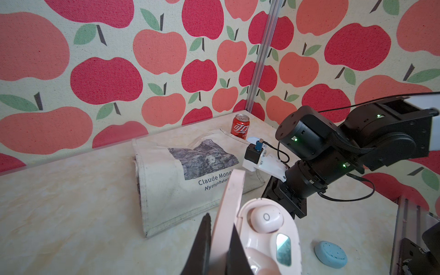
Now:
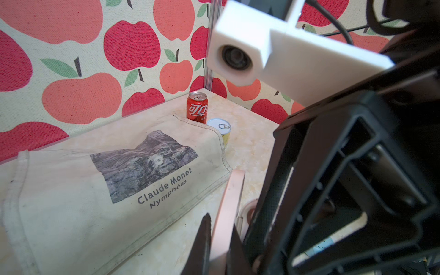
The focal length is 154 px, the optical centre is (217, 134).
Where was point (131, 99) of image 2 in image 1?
[190, 113]
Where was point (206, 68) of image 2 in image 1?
[249, 93]
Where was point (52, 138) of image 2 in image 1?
[139, 133]
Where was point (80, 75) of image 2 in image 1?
[164, 94]
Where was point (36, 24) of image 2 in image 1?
[151, 63]
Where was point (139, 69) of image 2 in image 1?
[199, 91]
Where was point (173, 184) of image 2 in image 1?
[220, 178]
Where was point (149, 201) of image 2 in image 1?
[204, 185]
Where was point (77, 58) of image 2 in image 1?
[165, 83]
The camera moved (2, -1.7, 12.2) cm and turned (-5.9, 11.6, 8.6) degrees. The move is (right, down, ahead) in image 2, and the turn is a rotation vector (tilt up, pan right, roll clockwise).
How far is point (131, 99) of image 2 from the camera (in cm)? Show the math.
Match in image 1: (190, 113)
Lens distortion: small
Corrected for the turn = (190, 113) rotated by (5.9, -11.6, -8.6) degrees = (151, 102)
Disparity in x = 151 - 131 = 20 px
Pixels from centre = 151 - 217 = -66 px
Depth = (focal length · move right - pixels from centre · move ahead) / disparity = (154 · 2 - (-66) · 12.2) / 20 = (308 - (-805.2)) / 20 = 1113.2 / 20 = 55.7 cm
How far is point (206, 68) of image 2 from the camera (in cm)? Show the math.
Match in image 1: (249, 93)
Lens distortion: small
Corrected for the turn = (249, 93) rotated by (5.9, -11.6, -8.6) degrees = (210, 74)
Disparity in y = 74 - 68 = 6 px, too small to triangulate
Depth by eye ≈ 80.9 cm
